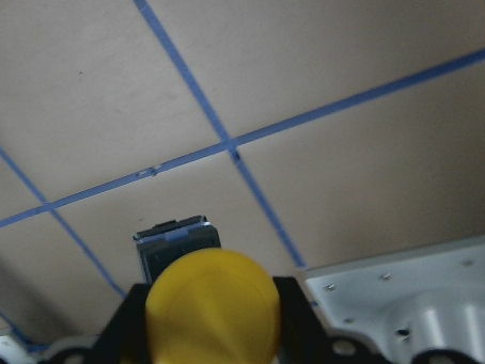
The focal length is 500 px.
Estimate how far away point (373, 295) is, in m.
0.550
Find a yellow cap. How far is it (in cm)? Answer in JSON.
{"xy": [212, 307], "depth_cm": 13.5}
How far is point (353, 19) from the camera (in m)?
0.390
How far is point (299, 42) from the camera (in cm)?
41.0
